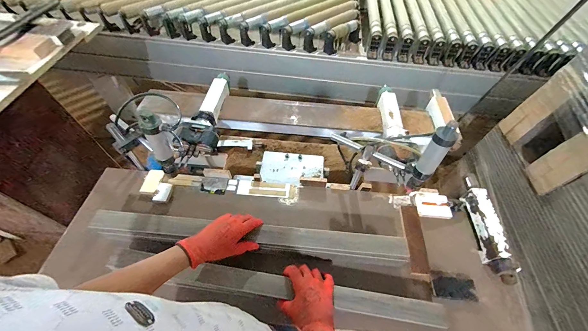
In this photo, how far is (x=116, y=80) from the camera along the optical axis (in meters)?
1.432

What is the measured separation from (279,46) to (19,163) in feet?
4.153

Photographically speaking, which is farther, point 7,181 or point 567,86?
point 7,181

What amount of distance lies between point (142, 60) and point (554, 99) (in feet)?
6.195

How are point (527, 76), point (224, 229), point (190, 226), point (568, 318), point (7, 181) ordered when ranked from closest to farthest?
point (224, 229) < point (190, 226) < point (568, 318) < point (7, 181) < point (527, 76)

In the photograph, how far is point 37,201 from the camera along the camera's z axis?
3.770 feet

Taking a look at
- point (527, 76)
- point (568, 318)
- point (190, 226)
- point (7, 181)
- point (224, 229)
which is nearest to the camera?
point (224, 229)

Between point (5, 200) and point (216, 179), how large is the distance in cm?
105.7

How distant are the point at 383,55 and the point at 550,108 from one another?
0.710 meters

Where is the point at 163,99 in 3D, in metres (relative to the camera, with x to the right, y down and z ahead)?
(-0.516, -0.259, 0.978)

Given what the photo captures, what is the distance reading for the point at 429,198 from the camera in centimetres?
74.4

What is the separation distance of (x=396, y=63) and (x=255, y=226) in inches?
46.50

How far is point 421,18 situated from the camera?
1326 mm

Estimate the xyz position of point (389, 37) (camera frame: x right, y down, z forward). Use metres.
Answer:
(0.472, -0.633, 1.230)

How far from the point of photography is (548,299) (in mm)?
895

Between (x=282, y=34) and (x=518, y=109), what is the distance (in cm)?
111.5

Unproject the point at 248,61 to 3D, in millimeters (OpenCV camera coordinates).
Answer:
(-252, -578, 1375)

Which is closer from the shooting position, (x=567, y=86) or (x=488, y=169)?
(x=567, y=86)

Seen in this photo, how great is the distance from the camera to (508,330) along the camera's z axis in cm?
57.4

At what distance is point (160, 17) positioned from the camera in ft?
4.063

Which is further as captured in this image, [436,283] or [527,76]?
[527,76]

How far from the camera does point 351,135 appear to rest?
95.1 centimetres

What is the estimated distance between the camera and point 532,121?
3.302 feet
